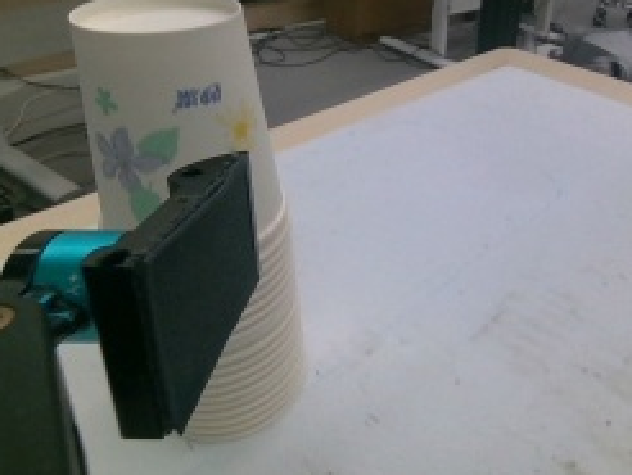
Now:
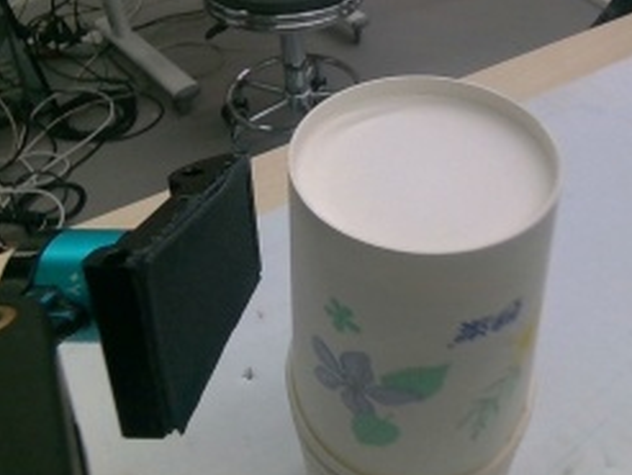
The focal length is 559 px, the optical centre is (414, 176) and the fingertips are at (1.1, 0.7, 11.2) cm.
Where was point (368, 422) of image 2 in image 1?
[139, 197]
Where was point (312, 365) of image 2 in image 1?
[100, 164]
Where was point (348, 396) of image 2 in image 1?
[122, 176]
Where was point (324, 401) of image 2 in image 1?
[114, 192]
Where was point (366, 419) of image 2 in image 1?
[137, 195]
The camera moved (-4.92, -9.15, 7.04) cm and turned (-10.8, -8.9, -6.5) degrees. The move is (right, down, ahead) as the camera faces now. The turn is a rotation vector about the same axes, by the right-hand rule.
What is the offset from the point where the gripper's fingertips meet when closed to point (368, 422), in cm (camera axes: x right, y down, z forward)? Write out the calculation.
Same point in image 1: (139, 197)
Lens distortion: small
With the camera's turn undone = (139, 197) rotated by (10.8, 8.9, 6.5) degrees = (242, 68)
Shift in y = 68 - 422 = -354 px
Pixels from centre = 68 - 176 = -108 px
Depth = (focal length * move down - pixels from centre * move ahead) / shift = (559 * (-9.15) - (-108) * 7.04) / (-354) = (-5114.85 - (-760.32)) / (-354) = -4354.53 / (-354) = 12.3 cm
Right of the camera = (x - centre x) * depth / focal length = (368 - 414) * 12.3 / 559 = -1.0 cm
Down from the camera = (y - centre y) * depth / focal length = (422 - 176) * 12.3 / 559 = 5.4 cm
From the fingertips = (right, down, depth) - fingertips = (-1.0, 5.4, 12.3) - (1.1, 0.7, 11.2) = (-2.1, 4.7, 1.1) cm
Between the fingers? no
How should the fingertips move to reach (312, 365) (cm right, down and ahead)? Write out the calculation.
Same point in image 1: (100, 164)
Lens distortion: small
With the camera's turn undone = (100, 164) rotated by (10.8, 8.9, 6.5) degrees = (208, 32)
Shift in y = 32 - 365 = -333 px
Pixels from centre = 32 - 176 = -144 px
Depth = (focal length * move down - pixels from centre * move ahead) / shift = (559 * (-9.15) - (-144) * 7.04) / (-333) = (-5114.85 - (-1013.76)) / (-333) = -4101.09 / (-333) = 12.3 cm
Right of the camera = (x - centre x) * depth / focal length = (312 - 414) * 12.3 / 559 = -2.2 cm
Down from the camera = (y - centre y) * depth / focal length = (365 - 176) * 12.3 / 559 = 4.2 cm
From the fingertips = (right, down, depth) - fingertips = (-2.2, 4.2, 12.3) - (1.1, 0.7, 11.2) = (-3.3, 3.5, 1.1) cm
Between the fingers? no
